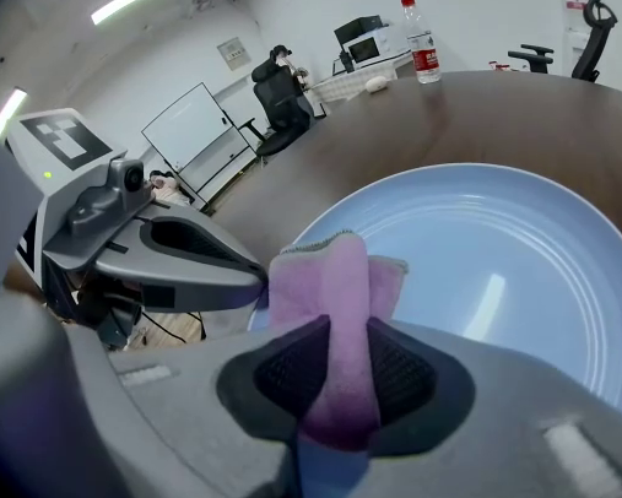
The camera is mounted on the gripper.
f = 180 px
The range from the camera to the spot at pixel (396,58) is 91.9 centimetres.
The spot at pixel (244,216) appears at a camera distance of 34.2 centimetres.
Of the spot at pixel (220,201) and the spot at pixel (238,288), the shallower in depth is the spot at pixel (238,288).
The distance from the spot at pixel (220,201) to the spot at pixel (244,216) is 326.0 centimetres.
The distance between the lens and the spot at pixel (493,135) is 13.6 centimetres.
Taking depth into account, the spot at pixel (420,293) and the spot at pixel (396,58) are 183.4 centimetres apart.
